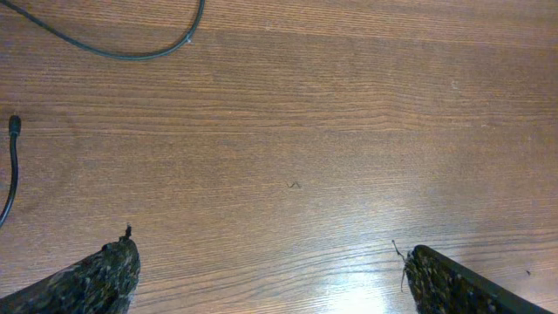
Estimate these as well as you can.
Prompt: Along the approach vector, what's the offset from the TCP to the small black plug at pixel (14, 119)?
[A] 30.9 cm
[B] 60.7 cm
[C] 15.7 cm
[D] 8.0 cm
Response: [C]

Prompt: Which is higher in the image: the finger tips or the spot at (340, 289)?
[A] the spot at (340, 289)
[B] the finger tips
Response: [B]

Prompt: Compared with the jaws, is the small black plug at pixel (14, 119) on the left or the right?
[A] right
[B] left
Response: [B]

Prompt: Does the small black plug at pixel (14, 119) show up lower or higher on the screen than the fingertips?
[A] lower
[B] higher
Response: [B]

